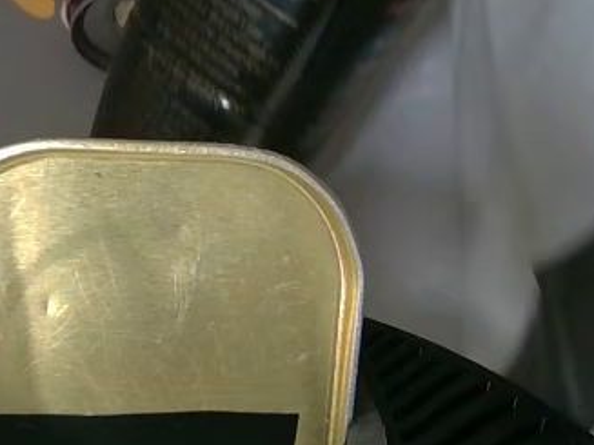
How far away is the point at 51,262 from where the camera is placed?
3.34 inches

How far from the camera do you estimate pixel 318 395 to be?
9.3 cm

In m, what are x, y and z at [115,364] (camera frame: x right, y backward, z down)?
(-0.023, -0.087, 0.018)

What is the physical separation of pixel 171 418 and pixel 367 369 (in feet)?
0.096

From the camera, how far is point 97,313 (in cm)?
8.6

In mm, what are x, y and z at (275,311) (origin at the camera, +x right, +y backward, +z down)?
(-3, -91, 11)

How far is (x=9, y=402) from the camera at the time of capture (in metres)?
0.085

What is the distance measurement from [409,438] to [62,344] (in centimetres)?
4.4

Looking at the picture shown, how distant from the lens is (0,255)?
0.083 meters

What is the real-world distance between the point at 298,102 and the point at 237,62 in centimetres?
2.1

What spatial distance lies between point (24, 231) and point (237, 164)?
0.089ft

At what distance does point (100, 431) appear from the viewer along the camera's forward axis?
0.087m

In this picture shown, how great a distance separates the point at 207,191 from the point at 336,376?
0.029 meters

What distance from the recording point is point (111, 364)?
87 millimetres

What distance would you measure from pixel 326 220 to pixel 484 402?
0.102 feet

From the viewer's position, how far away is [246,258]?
0.295 ft

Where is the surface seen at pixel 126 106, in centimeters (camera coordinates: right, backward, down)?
(-4.9, -20.2, -3.3)

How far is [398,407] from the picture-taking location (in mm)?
93
